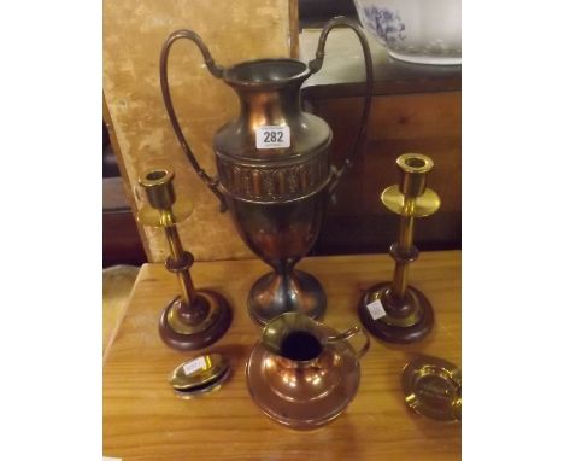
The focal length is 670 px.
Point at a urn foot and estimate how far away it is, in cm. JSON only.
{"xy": [286, 296], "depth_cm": 79.0}
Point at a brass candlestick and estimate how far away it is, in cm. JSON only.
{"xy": [397, 296], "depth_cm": 77.3}
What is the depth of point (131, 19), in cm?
72.4
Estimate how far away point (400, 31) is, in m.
0.749
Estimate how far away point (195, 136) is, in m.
0.803
